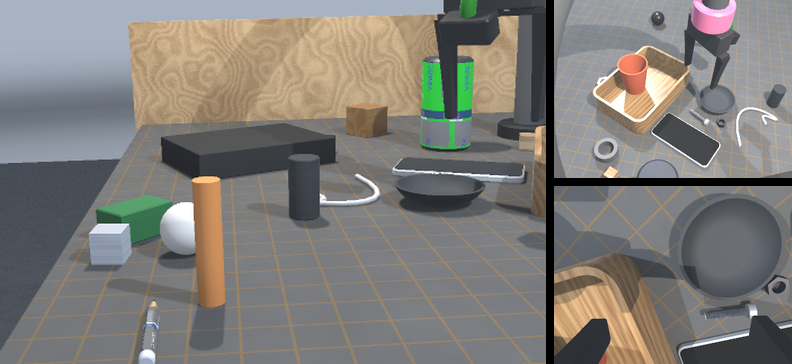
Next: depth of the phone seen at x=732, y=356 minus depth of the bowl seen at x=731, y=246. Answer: 3.3 cm
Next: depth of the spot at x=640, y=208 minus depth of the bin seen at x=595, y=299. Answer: -2.9 cm
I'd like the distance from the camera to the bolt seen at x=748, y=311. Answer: 16.2 cm
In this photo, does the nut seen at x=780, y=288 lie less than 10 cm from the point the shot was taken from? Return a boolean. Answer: false
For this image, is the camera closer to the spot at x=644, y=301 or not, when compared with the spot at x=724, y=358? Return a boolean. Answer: true
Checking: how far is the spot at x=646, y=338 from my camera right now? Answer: 14.2 cm
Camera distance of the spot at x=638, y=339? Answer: 13.4 cm
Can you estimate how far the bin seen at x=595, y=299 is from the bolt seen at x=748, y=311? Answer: 16.0 cm
